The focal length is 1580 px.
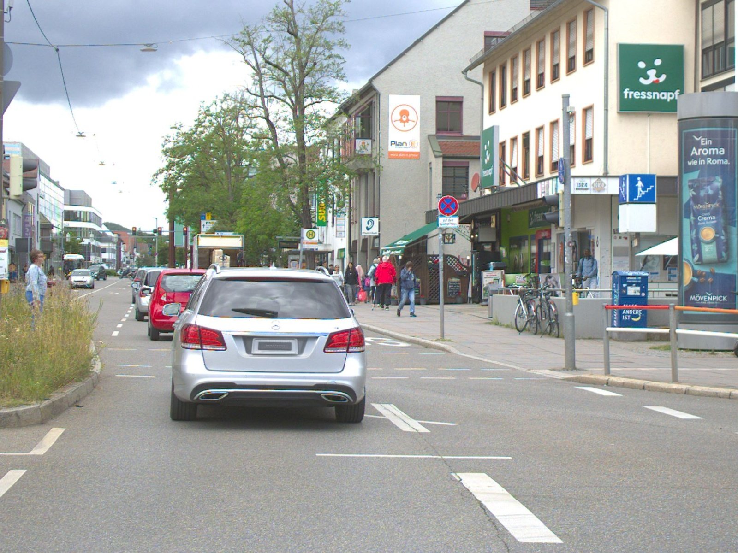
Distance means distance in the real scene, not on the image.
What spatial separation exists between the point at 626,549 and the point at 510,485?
8.47ft

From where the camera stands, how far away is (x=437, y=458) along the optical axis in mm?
12067

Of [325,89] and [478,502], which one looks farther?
[325,89]

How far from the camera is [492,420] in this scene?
1508cm

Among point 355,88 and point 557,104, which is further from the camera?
point 355,88

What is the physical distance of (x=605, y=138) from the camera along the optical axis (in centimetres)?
4771

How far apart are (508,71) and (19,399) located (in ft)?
162

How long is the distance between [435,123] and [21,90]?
176ft

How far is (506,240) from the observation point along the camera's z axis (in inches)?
2479

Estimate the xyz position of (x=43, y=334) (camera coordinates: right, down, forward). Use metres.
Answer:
(-3.46, 0.61, 16.83)

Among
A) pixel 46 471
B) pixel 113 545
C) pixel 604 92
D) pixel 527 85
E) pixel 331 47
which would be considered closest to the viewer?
pixel 113 545

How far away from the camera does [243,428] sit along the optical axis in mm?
14085

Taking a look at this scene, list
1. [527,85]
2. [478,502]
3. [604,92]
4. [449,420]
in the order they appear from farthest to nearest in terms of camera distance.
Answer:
[527,85], [604,92], [449,420], [478,502]

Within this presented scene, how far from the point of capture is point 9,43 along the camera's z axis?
22203mm

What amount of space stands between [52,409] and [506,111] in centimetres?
5012

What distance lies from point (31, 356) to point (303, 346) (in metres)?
3.32

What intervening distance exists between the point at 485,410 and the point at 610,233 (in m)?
30.5

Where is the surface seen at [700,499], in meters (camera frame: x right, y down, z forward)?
(2.10, 1.40, 9.99)

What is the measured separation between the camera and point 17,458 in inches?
450

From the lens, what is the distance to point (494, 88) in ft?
248

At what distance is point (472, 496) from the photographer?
32.9 feet

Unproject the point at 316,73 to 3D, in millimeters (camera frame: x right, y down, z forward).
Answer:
(-2539, -9666, 75641)

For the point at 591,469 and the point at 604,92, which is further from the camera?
the point at 604,92
